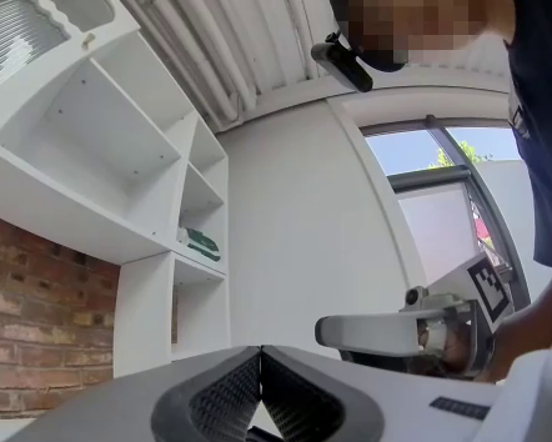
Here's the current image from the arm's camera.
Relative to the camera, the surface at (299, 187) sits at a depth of 1238 mm.
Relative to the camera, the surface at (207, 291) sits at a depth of 659 mm.
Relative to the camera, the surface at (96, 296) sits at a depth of 418 mm.
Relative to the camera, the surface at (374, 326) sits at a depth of 113 mm.
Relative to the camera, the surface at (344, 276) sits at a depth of 907 mm.
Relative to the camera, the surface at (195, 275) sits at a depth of 587 mm.
